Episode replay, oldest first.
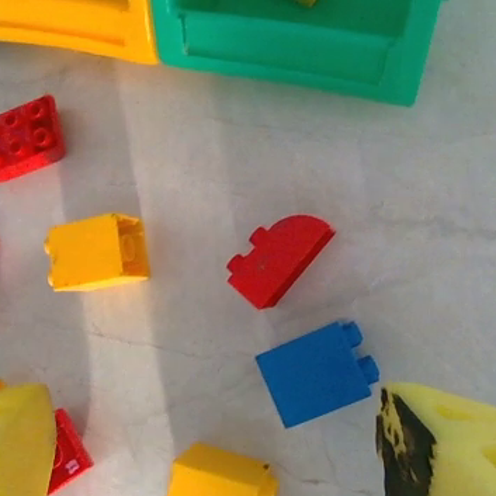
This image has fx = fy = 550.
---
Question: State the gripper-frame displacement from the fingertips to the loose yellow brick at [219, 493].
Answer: right by 0.4 cm, then down by 13.9 cm, then forward by 8.6 cm

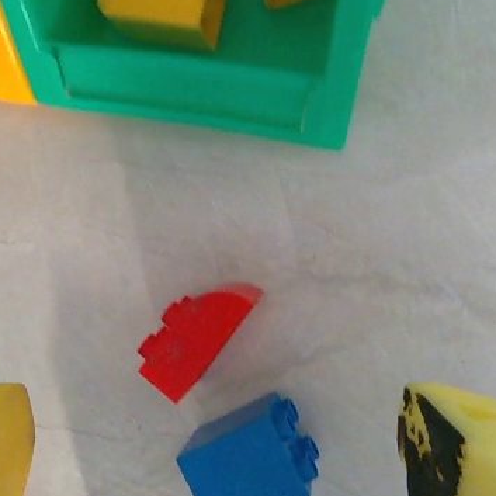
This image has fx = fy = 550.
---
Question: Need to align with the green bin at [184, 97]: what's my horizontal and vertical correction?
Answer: left by 1.0 cm, then up by 1.9 cm

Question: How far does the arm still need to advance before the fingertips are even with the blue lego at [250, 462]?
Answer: 6.6 cm

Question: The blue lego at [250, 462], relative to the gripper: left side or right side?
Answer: right

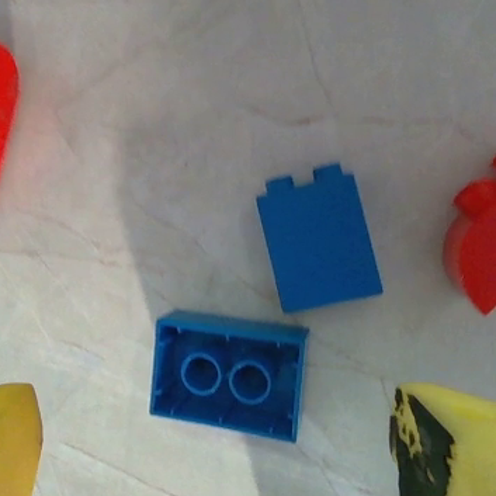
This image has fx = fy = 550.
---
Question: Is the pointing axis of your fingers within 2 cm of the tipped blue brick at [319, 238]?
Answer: no

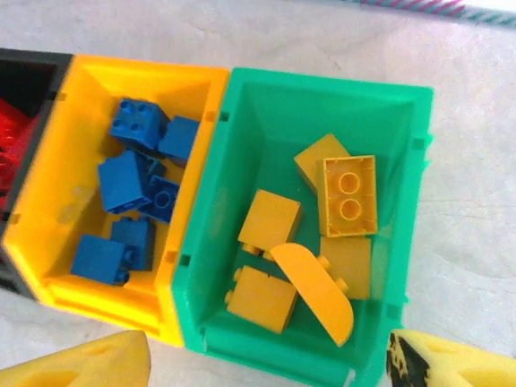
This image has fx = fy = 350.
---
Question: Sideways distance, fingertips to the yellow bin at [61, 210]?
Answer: left by 14.7 cm

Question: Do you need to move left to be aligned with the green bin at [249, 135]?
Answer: yes

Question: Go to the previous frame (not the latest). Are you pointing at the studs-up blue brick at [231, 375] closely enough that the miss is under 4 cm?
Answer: no

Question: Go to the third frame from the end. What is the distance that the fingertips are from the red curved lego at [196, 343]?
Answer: 10.8 cm

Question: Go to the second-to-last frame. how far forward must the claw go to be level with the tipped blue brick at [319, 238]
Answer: 8.3 cm

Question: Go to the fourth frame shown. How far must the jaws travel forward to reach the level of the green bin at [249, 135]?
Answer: 17.7 cm

